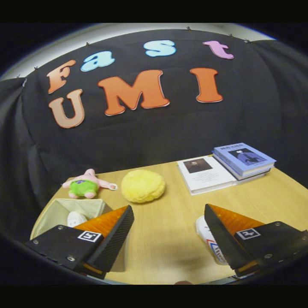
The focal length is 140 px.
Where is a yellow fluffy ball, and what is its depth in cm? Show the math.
Location: (143, 185)
Opposite edges: (120, 190), (164, 181)
Size in the image = √((164 - 120)² + (190 - 181)²) = 45 px
Physical size ≈ 15.8 cm
Distance from the camera = focal length · physical size / size in the image = 140 · 15.8 / 45 = 49.2 cm
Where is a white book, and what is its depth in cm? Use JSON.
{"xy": [205, 173], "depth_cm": 58.2}
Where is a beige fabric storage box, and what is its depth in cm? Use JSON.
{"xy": [61, 208], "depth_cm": 30.3}
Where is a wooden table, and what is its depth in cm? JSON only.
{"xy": [164, 239], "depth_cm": 32.3}
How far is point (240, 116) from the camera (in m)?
0.767
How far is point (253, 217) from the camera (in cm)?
33.6
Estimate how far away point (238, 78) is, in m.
0.654
